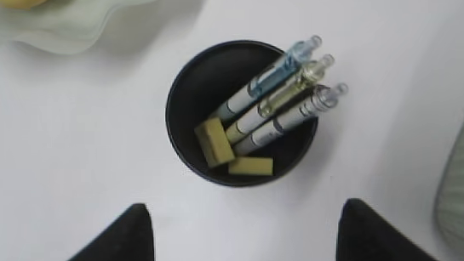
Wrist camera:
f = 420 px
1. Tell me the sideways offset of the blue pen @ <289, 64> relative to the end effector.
right by 25 mm
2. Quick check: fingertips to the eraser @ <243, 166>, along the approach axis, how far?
159 mm
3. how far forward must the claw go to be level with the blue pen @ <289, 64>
115 mm
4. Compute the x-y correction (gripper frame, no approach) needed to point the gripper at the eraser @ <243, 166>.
right by 1 mm; down by 59 mm
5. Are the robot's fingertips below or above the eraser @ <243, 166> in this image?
below
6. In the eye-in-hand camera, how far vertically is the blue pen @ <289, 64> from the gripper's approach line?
up by 23 mm
